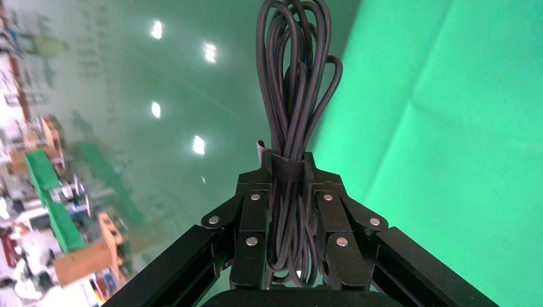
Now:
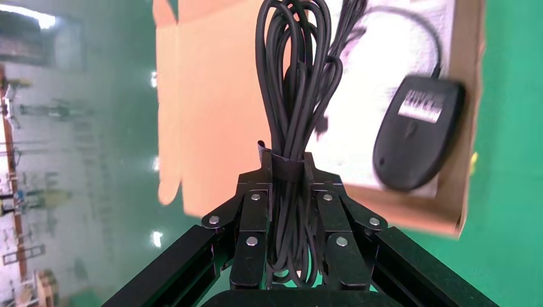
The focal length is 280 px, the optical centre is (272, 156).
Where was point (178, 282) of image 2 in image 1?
on the gripper
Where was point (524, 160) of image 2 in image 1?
out of view
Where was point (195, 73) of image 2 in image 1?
out of view
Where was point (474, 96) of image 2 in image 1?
out of view
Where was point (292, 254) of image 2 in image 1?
moved
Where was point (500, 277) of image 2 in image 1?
out of view
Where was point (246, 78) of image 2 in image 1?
out of view
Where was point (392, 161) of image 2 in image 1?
out of view
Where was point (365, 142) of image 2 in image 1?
out of view
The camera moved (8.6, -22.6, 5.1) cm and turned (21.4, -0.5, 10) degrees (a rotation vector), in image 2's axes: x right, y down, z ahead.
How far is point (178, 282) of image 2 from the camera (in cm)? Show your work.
Match in image 1: it moves with the camera, so can't triangulate
Depth ≈ 8.4 cm
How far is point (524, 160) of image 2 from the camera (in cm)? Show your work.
Match in image 1: out of view, so can't triangulate
Depth ≈ 20.8 cm
